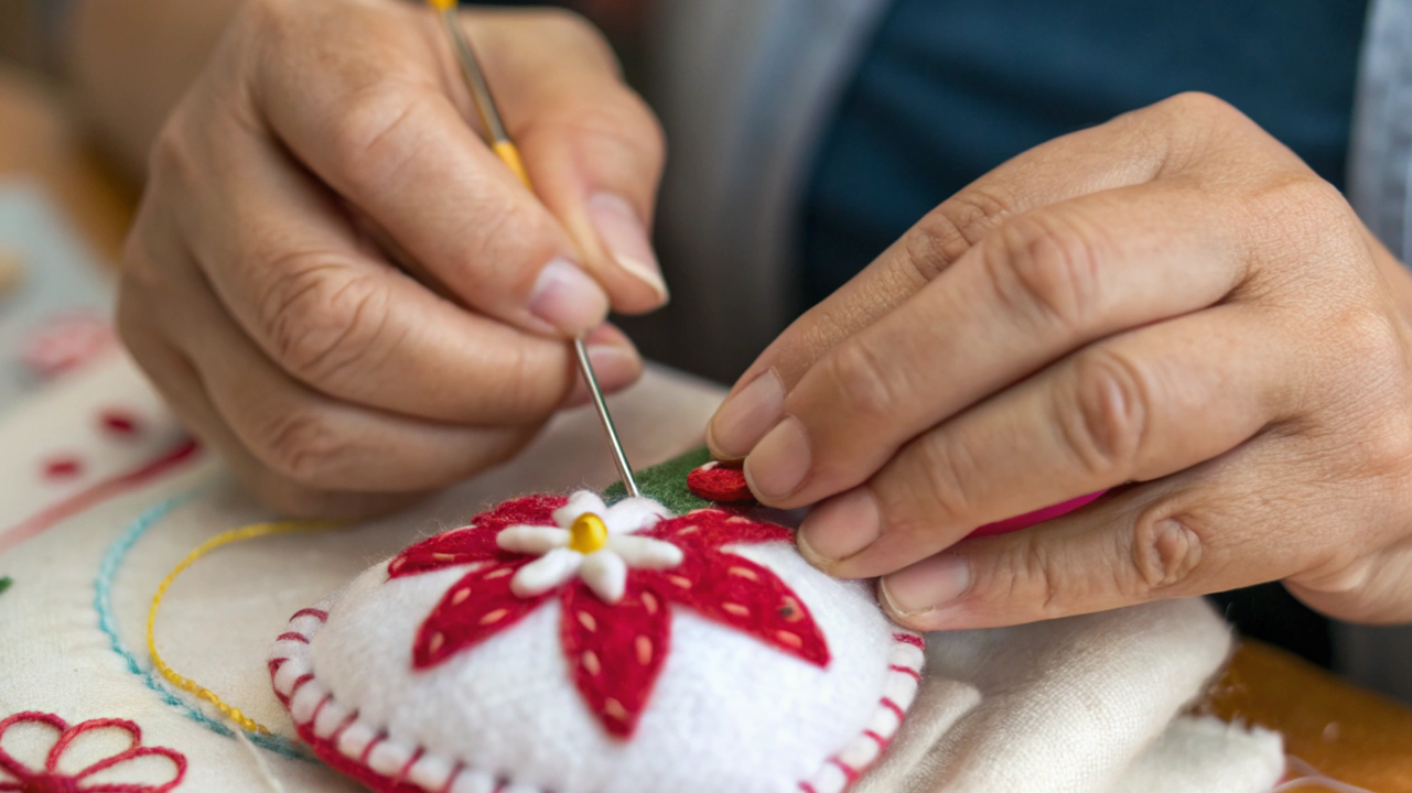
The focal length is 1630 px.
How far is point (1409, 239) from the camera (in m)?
0.34
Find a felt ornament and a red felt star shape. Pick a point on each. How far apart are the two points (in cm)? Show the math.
Felt ornament: at (602, 683), depth ~ 21.8 cm
Red felt star shape: at (603, 625), depth ~ 22.4 cm
Difference across the image ~ 0.7 cm
Depth difference = 22.4 - 21.8 = 0.6 cm
Total distance = sqrt(difference across the image**2 + depth difference**2) = sqrt(0.7**2 + 0.6**2) = 0.9 cm
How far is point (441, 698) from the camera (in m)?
0.22
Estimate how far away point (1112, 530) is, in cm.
24.8
